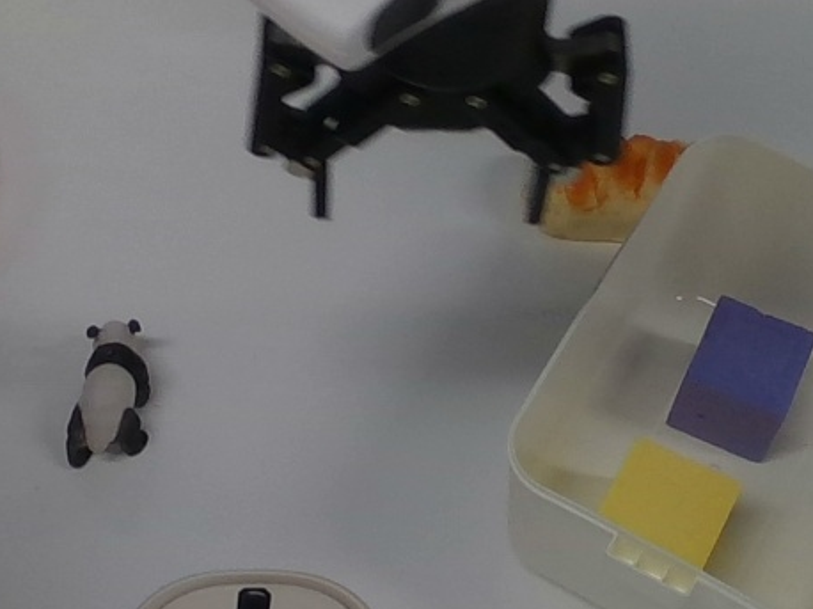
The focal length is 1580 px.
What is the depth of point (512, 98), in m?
0.612
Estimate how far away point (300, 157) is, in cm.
64.1
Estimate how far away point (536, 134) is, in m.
0.625
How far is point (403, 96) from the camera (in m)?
0.598
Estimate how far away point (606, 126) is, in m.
0.625
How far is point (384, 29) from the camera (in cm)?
49.5
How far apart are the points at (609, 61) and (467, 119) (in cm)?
6.1
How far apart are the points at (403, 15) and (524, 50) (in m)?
0.081
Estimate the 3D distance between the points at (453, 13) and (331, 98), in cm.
11.3
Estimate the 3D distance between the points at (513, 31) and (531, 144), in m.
0.080
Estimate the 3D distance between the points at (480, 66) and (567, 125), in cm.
9.7
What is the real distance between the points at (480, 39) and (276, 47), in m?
0.087
